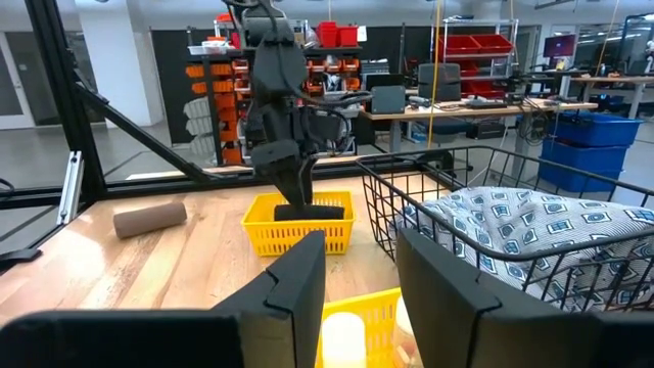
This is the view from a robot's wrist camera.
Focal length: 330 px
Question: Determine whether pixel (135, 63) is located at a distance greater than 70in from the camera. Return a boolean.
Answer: true

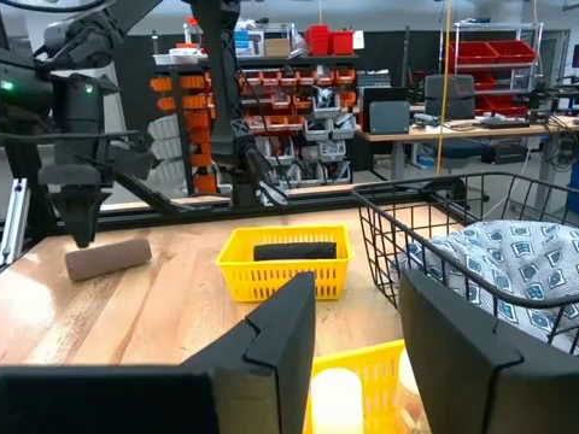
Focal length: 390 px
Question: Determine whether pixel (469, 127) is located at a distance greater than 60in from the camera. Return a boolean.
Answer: true

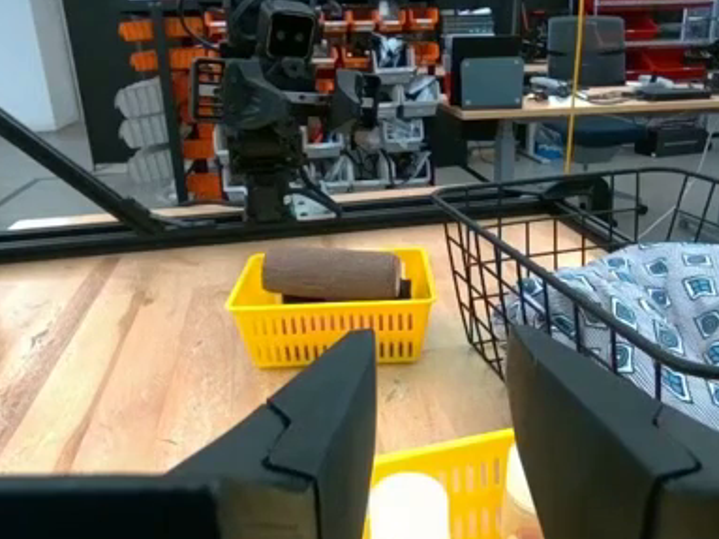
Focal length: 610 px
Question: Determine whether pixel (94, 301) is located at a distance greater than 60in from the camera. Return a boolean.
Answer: false

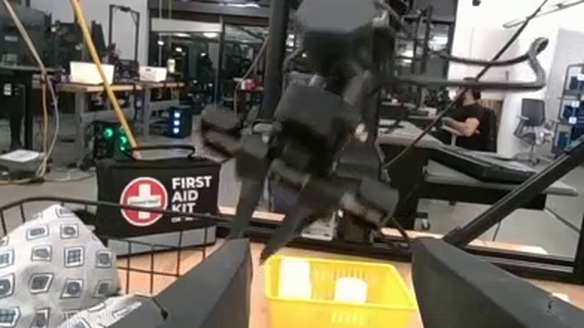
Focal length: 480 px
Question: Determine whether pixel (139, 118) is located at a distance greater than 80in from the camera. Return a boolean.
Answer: true

